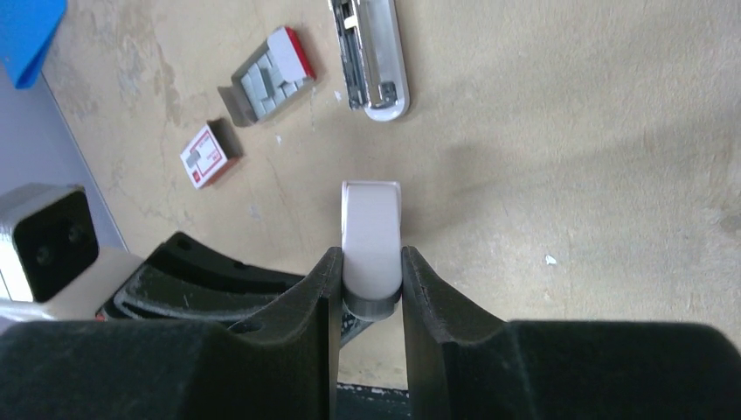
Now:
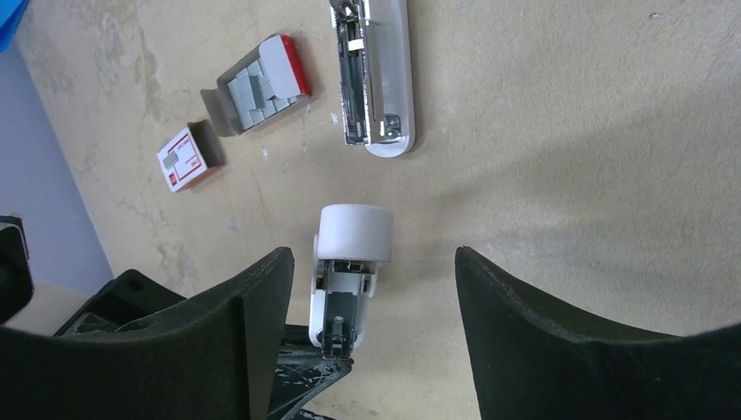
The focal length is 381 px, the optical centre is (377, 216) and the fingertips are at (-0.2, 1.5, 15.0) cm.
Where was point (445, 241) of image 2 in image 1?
[446, 191]
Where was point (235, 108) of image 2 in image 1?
[249, 101]
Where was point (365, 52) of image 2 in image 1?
[359, 28]
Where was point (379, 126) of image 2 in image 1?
[378, 91]
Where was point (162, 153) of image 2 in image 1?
[184, 153]
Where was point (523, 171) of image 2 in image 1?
[505, 113]
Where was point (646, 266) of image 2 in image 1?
[619, 180]
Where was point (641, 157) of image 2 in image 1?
[602, 83]
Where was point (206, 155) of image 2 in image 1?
[225, 148]
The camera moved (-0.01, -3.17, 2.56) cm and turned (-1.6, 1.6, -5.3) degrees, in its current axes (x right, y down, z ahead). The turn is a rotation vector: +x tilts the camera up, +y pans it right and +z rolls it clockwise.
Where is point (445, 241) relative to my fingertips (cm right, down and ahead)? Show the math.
In image 1: (446, 191)
Lens distortion: small
With the camera's turn undone = (446, 191) rotated by (1.6, -1.6, 5.3) degrees = (438, 186)
Parallax in y = 186 - 241 = -55 px
Pixels from centre = 186 - 216 = -30 px
Depth = (focal length × move down - pixels from centre × move ahead) / parallax = (381 × (-3.17) - (-30) × 2.56) / (-55) = (-1207.77 - (-76.8)) / (-55) = -1130.97 / (-55) = 20.6 cm
Right of the camera = (x - centre x) × depth / focal length = (445 - 377) × 20.6 / 381 = 3.7 cm
Down from the camera = (y - centre y) × depth / focal length = (241 - 216) × 20.6 / 381 = 1.4 cm
From the fingertips = (right, down, depth) - fingertips = (3.7, 1.4, 20.6) - (-0.2, 1.5, 15.0) = (3.9, -0.1, 5.6) cm
Would the fingertips close on that exact spot? no
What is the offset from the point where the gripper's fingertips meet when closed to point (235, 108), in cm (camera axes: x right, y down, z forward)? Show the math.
In image 1: (249, 101)
Lens distortion: small
With the camera's turn undone = (249, 101) rotated by (1.6, -1.6, 5.3) degrees = (248, 76)
Parallax in y = 76 - 108 = -32 px
Pixels from centre = 76 - 216 = -140 px
Depth = (focal length × move down - pixels from centre × move ahead) / parallax = (381 × (-3.17) - (-140) × 2.56) / (-32) = (-1207.77 - (-358.4)) / (-32) = -849.37 / (-32) = 26.5 cm
Right of the camera = (x - centre x) × depth / focal length = (235 - 377) × 26.5 / 381 = -9.9 cm
Down from the camera = (y - centre y) × depth / focal length = (108 - 216) × 26.5 / 381 = -7.5 cm
From the fingertips = (right, down, depth) - fingertips = (-9.9, -7.5, 26.5) - (-0.2, 1.5, 15.0) = (-9.7, -9.0, 11.5) cm
Would the fingertips close on that exact spot? no
